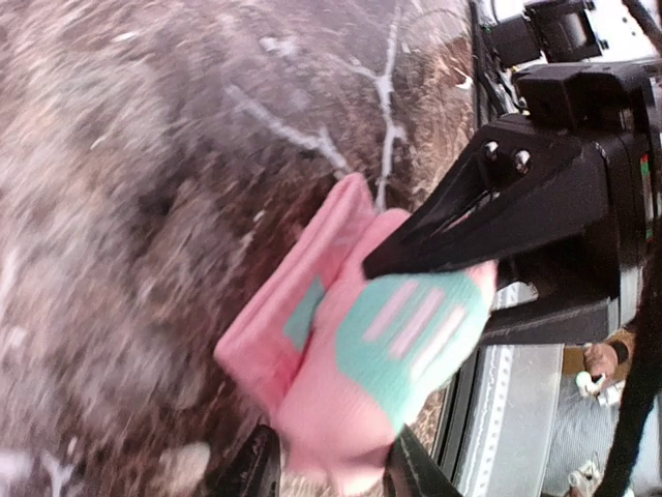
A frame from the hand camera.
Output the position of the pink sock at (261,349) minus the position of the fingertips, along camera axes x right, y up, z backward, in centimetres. (-1.9, 2.5, -0.3)
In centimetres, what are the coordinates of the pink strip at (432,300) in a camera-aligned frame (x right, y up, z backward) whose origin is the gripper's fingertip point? (2.8, 3.8, -0.2)
